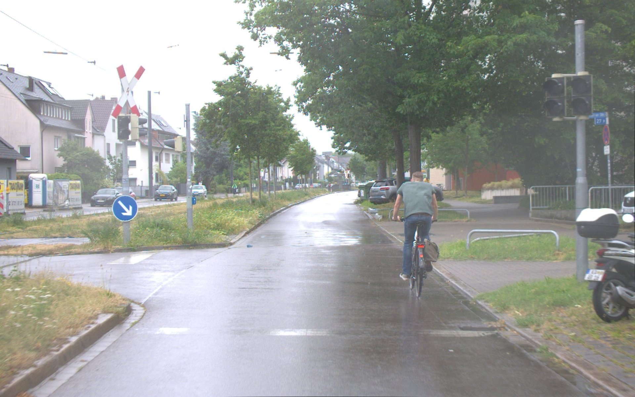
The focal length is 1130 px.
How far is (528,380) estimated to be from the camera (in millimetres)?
9058

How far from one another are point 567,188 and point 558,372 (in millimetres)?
35254

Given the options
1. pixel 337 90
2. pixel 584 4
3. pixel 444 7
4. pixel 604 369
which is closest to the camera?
pixel 604 369

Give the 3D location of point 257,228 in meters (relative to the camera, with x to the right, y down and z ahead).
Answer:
(-1.81, 1.06, 35.61)

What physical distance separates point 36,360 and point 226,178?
57.9 feet

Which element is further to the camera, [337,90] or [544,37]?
[337,90]

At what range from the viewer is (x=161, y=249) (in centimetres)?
2530

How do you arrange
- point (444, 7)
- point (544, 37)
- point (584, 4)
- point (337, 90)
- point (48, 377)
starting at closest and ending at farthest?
1. point (48, 377)
2. point (544, 37)
3. point (584, 4)
4. point (444, 7)
5. point (337, 90)

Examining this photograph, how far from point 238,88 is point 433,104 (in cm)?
1228

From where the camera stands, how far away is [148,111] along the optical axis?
2623 cm

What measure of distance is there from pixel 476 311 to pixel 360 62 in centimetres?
2936

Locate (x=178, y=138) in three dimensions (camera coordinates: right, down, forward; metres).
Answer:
(-3.19, -1.29, 26.28)

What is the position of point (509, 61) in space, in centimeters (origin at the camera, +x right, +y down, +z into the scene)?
(785, -536, 4584)

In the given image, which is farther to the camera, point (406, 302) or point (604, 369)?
point (406, 302)

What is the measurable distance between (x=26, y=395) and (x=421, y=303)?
7.97 metres

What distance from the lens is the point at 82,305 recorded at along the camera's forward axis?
12.3 meters

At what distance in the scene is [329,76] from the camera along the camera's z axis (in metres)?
50.2

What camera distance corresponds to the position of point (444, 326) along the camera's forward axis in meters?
15.1

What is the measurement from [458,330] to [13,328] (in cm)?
475

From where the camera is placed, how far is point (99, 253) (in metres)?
24.5

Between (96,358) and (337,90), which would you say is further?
(337,90)

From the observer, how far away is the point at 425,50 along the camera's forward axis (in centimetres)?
4407

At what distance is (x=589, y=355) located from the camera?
10.1 metres
